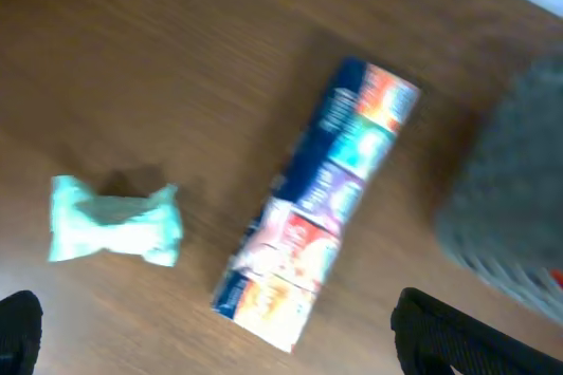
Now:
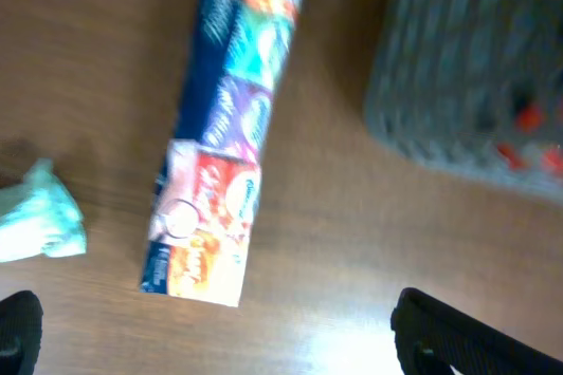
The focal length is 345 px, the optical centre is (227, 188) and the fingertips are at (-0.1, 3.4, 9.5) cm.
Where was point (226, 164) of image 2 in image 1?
[312, 228]
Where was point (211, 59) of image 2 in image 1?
[321, 145]
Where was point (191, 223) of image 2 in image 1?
[271, 265]
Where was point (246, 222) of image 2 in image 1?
[315, 279]
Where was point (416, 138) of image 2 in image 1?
[480, 255]
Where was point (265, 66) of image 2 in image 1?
[363, 161]
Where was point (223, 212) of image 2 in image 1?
[299, 265]
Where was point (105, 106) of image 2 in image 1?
[224, 158]
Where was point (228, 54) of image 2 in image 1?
[334, 145]
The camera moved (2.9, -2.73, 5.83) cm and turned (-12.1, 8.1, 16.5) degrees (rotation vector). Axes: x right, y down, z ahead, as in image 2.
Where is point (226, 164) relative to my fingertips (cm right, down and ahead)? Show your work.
In image 1: (312, 228)
Lens distortion: small
Without the rotation = (312, 228) rotated by (12.1, -8.1, -16.5) degrees = (260, 137)
Shift in x = 260 - 226 = 34 px
Pixels from centre = 260 - 227 = 33 px
Depth = (focal length * move right - pixels from centre * move ahead) / shift = (345 * 2.9 - 33 * 5.83) / 34 = (1000.5 - 192.39) / 34 = 808.11 / 34 = 23.8 cm
Right of the camera = (x - centre x) * depth / focal length = (226 - 227) * 23.8 / 345 = -0.1 cm
Down from the camera = (y - centre y) * depth / focal length = (164 - 188) * 23.8 / 345 = -1.7 cm
From the fingertips = (right, down, depth) - fingertips = (-0.1, -1.7, 23.8) - (-0.1, 3.4, 9.5) = (0.0, -5.1, 14.3) cm
Is that point where the fingertips would close? no
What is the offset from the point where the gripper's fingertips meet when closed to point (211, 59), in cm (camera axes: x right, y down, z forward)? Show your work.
In image 1: (321, 145)
Lens distortion: small
Without the rotation = (321, 145) rotated by (12.1, -8.1, -16.5) degrees = (247, 52)
Shift in x = 247 - 211 = 36 px
Pixels from centre = 247 - 227 = 20 px
Depth = (focal length * move right - pixels from centre * move ahead) / shift = (345 * 2.9 - 20 * 5.83) / 36 = (1000.5 - 116.6) / 36 = 883.9 / 36 = 24.6 cm
Right of the camera = (x - centre x) * depth / focal length = (211 - 227) * 24.6 / 345 = -1.1 cm
Down from the camera = (y - centre y) * depth / focal length = (59 - 188) * 24.6 / 345 = -9.2 cm
From the fingertips = (right, down, depth) - fingertips = (-1.1, -9.2, 24.6) - (-0.1, 3.4, 9.5) = (-1.0, -12.6, 15.1) cm
Is that point where the fingertips would close? no
